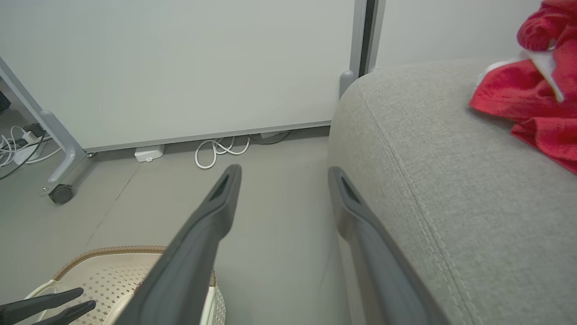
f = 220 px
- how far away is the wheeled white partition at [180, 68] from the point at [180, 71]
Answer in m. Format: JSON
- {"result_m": 0.010}
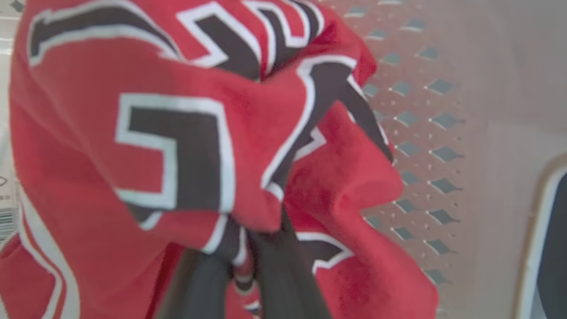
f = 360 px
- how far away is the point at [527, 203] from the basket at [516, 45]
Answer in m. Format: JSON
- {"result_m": 0.049}
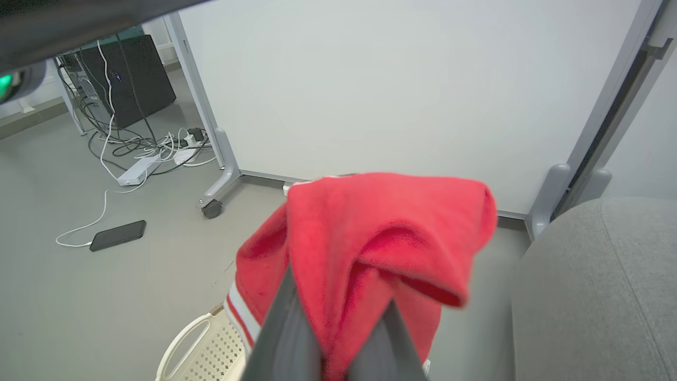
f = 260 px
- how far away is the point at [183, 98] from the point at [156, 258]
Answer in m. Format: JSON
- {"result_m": 1.704}
